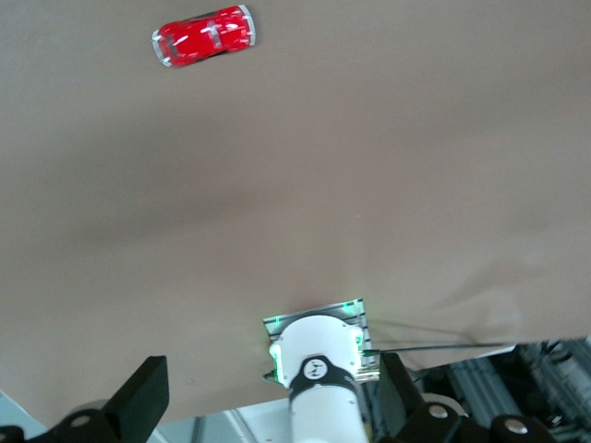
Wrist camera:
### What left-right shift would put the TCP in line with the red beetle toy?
0.120 m to the left

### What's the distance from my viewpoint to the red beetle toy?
0.412 m

